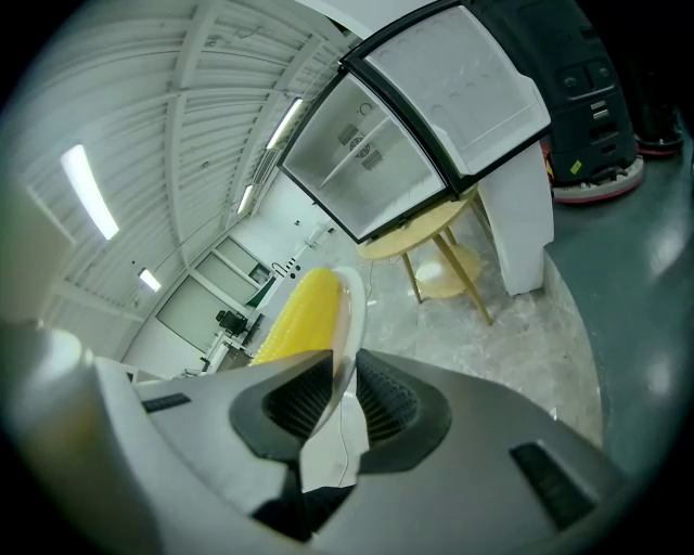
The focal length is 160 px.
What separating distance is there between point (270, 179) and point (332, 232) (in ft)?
7.958

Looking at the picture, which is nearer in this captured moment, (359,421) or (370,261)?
(359,421)

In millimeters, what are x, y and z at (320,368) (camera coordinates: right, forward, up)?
(-16, 92, -58)

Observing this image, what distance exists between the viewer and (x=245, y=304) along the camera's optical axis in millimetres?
4768

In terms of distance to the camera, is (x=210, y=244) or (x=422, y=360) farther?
(x=210, y=244)

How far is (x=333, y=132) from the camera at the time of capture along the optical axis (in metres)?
0.552

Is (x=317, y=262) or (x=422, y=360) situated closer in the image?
(x=422, y=360)

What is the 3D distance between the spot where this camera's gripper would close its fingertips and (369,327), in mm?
1330

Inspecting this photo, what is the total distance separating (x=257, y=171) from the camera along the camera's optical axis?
3.535 metres

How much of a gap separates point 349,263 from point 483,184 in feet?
6.901

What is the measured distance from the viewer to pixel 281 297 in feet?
8.901

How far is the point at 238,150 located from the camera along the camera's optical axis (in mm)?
2458

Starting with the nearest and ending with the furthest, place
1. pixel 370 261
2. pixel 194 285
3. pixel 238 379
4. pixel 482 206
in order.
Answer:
pixel 238 379 < pixel 482 206 < pixel 370 261 < pixel 194 285

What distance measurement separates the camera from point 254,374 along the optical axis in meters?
0.065

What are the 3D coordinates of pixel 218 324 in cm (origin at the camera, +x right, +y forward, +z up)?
(-375.5, 396.9, -148.5)

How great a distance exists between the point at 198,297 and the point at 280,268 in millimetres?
3345

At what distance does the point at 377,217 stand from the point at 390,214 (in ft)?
0.266

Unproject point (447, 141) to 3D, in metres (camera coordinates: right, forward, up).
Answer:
(0.230, 0.278, 0.304)

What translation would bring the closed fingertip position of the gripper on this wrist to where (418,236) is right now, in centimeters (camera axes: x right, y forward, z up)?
(21.9, 35.2, 16.4)

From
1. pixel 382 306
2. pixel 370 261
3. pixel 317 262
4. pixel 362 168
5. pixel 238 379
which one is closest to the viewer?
pixel 238 379

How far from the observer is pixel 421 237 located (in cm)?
44.5

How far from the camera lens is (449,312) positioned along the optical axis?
0.932 m

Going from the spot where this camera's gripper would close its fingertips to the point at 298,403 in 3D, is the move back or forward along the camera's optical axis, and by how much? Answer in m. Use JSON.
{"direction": "back", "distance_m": 0.035}

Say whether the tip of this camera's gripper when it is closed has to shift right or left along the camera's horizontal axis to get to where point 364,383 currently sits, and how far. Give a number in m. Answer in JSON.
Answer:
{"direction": "right", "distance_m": 0.019}

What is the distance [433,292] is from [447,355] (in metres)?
0.373

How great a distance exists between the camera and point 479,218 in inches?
39.20

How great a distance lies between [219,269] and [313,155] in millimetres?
5599
